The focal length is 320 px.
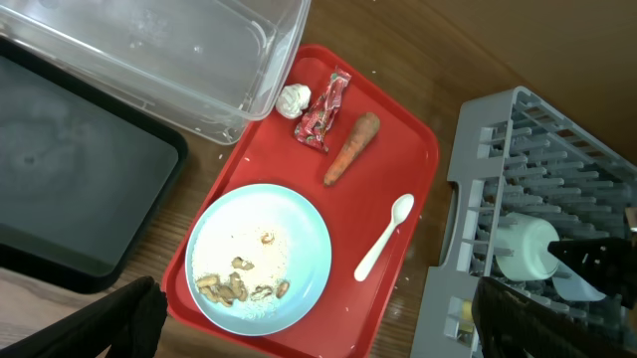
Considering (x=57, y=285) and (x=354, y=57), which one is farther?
(x=354, y=57)

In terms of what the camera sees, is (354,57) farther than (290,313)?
Yes

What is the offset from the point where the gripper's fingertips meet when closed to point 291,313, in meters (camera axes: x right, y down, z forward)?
(-0.036, 0.138, 0.318)

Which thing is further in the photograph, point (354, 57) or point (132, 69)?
point (354, 57)

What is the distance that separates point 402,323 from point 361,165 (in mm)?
255

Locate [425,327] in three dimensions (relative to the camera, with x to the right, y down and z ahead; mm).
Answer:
(162, 226, 491)

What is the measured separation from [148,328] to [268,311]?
343 mm

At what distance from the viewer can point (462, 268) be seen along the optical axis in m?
0.480

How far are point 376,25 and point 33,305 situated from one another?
0.584 metres

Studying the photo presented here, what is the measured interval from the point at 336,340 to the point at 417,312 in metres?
0.147

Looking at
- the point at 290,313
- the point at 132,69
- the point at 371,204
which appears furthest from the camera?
the point at 371,204

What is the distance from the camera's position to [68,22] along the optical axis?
1.166 feet

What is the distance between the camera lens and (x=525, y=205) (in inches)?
22.14

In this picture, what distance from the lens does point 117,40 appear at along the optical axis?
0.374 m

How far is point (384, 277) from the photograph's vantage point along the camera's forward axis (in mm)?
492

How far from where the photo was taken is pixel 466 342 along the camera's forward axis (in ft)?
1.422

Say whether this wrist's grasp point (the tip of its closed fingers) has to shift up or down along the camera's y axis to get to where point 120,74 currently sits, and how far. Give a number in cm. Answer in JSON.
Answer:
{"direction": "up", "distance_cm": 14.0}

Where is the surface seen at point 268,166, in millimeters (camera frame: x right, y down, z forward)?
(-69, -18, 433)

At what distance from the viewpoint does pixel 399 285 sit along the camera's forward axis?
505 mm

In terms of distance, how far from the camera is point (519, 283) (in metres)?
0.566

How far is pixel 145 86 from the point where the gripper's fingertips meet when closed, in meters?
0.324

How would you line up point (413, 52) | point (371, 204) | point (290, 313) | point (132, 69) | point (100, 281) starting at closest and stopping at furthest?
point (132, 69), point (100, 281), point (290, 313), point (371, 204), point (413, 52)

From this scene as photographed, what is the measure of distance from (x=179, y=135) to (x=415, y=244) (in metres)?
0.387

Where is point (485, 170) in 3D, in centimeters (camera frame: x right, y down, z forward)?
(26.1, -1.5, 50.6)

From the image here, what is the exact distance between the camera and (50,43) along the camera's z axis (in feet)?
0.976

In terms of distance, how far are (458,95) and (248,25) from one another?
0.396 m

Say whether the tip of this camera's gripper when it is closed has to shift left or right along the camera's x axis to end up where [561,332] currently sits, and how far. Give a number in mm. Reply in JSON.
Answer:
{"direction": "right", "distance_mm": 48}
